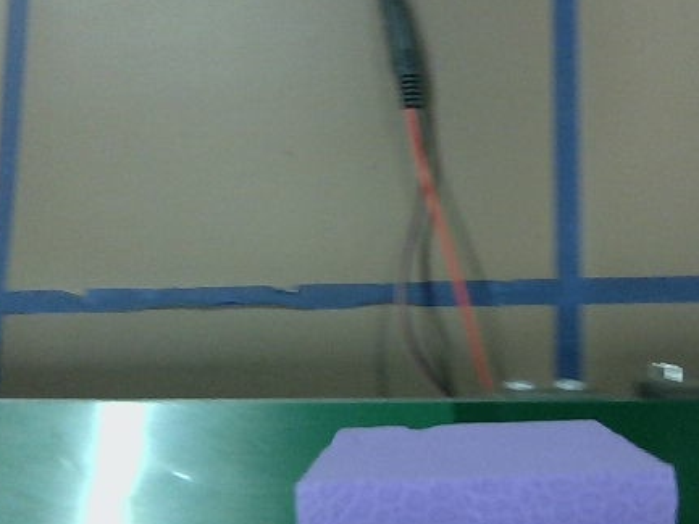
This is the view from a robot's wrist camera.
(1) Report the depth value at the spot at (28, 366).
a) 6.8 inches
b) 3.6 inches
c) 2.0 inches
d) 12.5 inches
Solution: d) 12.5 inches
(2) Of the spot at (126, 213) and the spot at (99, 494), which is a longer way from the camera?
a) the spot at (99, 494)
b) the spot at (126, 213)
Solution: b) the spot at (126, 213)
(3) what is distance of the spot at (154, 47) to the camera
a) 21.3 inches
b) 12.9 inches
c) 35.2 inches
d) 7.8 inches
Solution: b) 12.9 inches
